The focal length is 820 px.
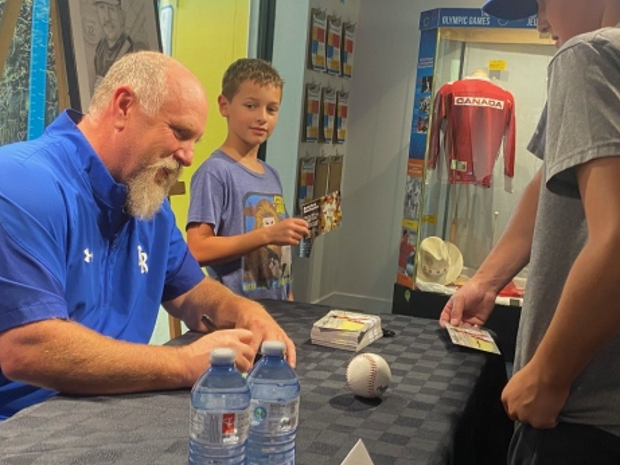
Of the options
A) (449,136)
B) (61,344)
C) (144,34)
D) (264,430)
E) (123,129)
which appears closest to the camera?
(264,430)

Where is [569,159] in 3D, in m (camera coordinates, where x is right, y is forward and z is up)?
(0.36, 1.12, 0.10)

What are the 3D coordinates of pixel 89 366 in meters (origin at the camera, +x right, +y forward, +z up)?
(-0.39, 1.44, -0.23)

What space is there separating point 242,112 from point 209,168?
0.82ft

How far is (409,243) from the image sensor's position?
17.6ft

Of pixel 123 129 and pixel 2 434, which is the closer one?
pixel 2 434

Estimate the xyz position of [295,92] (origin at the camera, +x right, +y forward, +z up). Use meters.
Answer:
(-0.09, 5.15, 0.89)

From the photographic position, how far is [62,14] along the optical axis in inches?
107

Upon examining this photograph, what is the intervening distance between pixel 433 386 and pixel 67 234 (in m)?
0.80

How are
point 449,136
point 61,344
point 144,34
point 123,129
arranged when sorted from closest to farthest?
1. point 61,344
2. point 123,129
3. point 144,34
4. point 449,136

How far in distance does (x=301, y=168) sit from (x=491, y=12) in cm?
390

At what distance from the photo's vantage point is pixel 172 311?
2.13 metres

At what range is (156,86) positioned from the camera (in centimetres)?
183

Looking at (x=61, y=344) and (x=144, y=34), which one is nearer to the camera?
(x=61, y=344)

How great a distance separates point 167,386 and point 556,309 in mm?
717

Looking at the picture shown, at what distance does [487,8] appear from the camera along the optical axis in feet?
4.53

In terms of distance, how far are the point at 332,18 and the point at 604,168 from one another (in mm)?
4613

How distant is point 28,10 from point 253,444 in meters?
2.90

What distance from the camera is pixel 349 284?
6.14m

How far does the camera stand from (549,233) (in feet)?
3.99

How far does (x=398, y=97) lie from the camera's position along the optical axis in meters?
5.92

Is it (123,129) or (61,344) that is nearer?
(61,344)

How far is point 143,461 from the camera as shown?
1.17m
